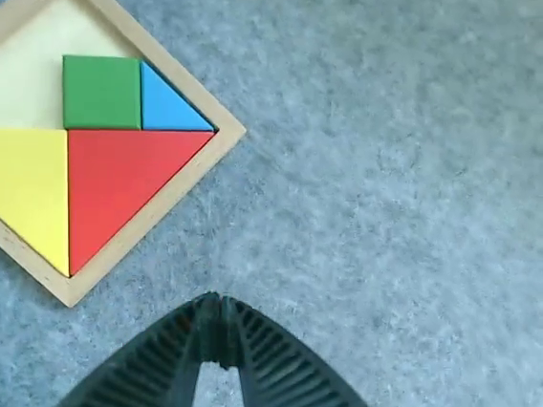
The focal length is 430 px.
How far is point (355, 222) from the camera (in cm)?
23.1
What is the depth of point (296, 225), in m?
0.225
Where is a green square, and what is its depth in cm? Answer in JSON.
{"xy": [101, 99], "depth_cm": 20.1}
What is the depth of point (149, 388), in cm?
8.8
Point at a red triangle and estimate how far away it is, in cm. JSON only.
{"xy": [119, 167], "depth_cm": 20.0}
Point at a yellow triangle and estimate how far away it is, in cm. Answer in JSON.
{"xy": [12, 169], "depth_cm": 19.1}
